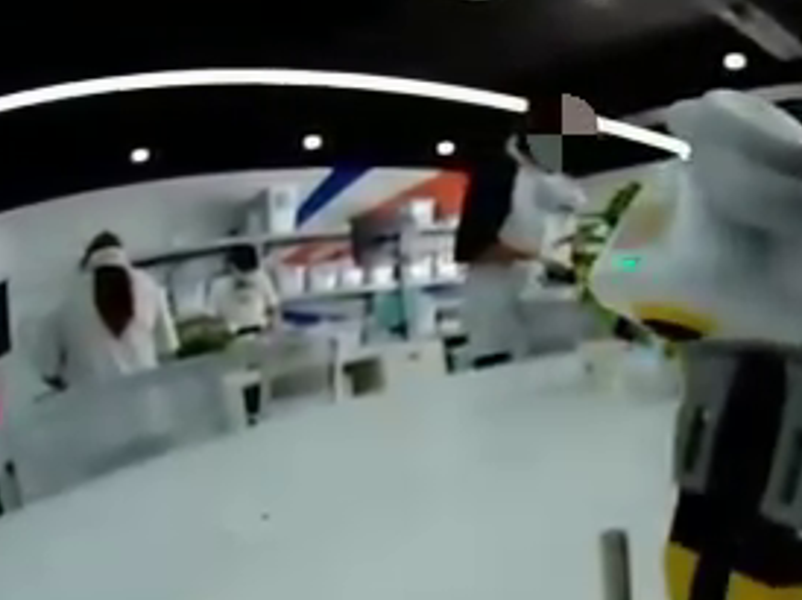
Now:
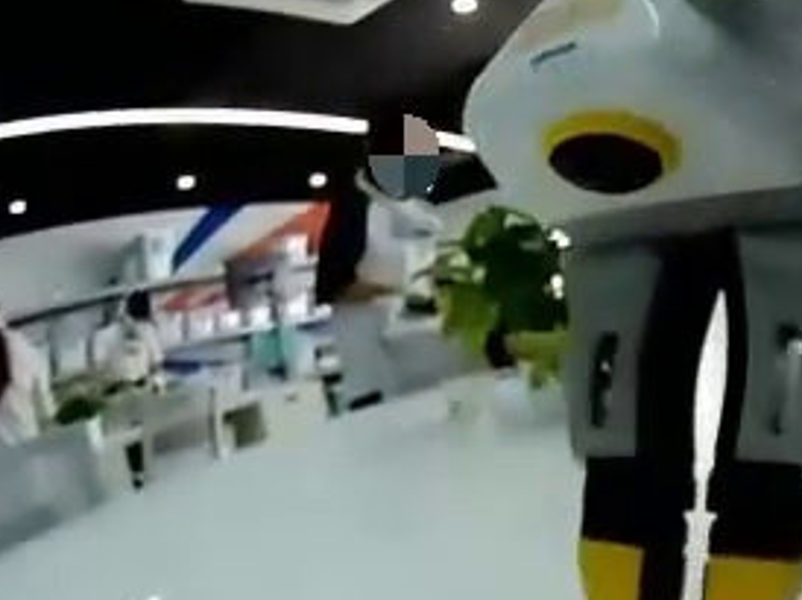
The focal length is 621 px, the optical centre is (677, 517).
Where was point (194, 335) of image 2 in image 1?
[315, 288]
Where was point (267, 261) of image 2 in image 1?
[394, 223]
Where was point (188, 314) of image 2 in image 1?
[310, 268]
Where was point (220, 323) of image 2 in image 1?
[343, 279]
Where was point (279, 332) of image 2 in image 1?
[402, 292]
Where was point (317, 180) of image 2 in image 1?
[445, 148]
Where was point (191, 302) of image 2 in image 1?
[314, 257]
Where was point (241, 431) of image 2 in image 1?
[359, 382]
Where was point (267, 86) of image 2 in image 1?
[397, 55]
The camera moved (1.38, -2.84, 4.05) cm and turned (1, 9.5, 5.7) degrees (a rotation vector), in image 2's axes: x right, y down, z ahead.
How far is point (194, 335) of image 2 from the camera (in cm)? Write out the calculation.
In image 1: (315, 288)
Lens distortion: too large to triangulate
Depth ≈ 289.0 cm
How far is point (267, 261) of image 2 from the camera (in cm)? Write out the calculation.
In image 1: (394, 223)
Lens distortion: too large to triangulate
Depth ≈ 303.3 cm
